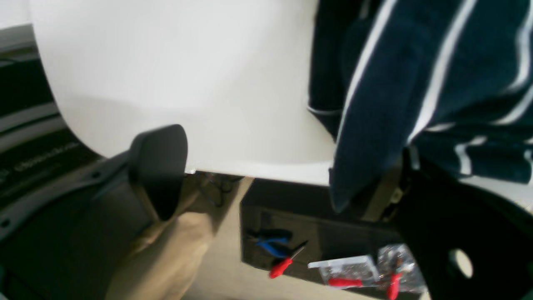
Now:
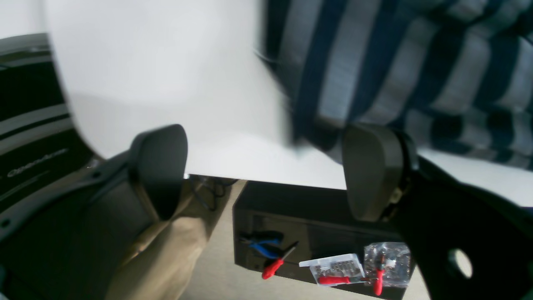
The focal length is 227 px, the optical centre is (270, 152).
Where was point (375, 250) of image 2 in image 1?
[391, 252]
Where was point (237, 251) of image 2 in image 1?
[244, 249]
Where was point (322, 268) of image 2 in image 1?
[333, 270]
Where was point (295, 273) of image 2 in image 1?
[304, 273]
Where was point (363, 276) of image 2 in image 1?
[376, 279]
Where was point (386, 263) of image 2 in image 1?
[402, 266]
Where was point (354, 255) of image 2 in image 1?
[368, 257]
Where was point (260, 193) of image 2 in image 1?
[268, 190]
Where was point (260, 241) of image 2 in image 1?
[268, 240]
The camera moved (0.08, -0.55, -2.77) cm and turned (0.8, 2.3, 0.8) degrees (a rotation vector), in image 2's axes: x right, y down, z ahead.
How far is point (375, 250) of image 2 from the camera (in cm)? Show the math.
In image 1: (391, 252)
Lens distortion: small
With the camera's turn undone = (391, 252) rotated by (-0.8, -2.3, -0.8) degrees = (382, 252)
Parallax in x = 382 - 375 = 7 px, too small to triangulate
Depth ≈ 53.0 cm
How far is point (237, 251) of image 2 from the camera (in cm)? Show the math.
In image 1: (244, 249)
Lens distortion: small
With the camera's turn undone = (244, 249) rotated by (-0.8, -2.3, -0.8) degrees = (236, 254)
Parallax in y = 254 - 251 = 3 px, too small to triangulate
Depth ≈ 64.1 cm
